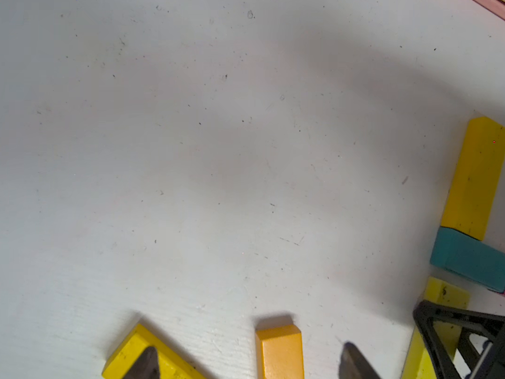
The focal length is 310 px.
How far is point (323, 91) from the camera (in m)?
0.237
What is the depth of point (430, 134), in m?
0.256
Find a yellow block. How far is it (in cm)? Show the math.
Position in the image: (477, 172)
Edges: (462, 231), (490, 119)
Span in the image = sqrt((490 - 462)^2 + (231 - 119)^2) = 115 px
True span ≈ 8.9 cm
Depth = focal length * true span / span in the image = 310 * 8.9 / 115 = 24.0 cm
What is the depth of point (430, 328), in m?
0.209
